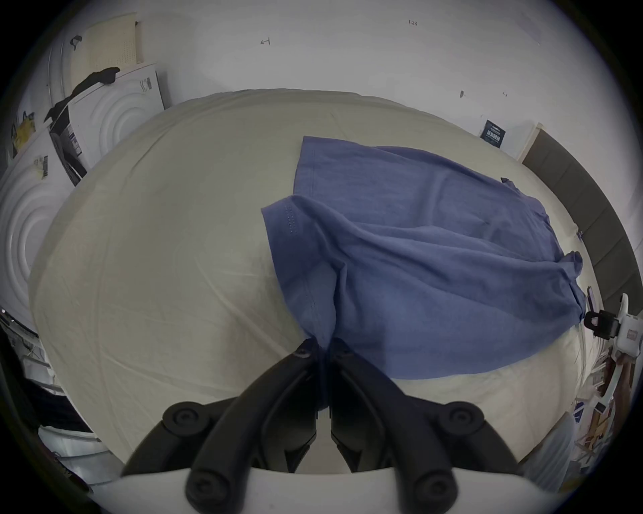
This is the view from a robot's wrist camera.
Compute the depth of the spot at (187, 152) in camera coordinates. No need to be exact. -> Approximately 25 cm
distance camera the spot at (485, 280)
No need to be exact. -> Approximately 15 cm
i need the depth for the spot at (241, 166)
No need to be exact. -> Approximately 23 cm
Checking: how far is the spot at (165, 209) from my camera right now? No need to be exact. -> Approximately 18 cm
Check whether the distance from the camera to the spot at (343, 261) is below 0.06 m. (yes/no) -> No
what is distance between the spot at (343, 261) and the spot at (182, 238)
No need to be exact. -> Approximately 16 cm
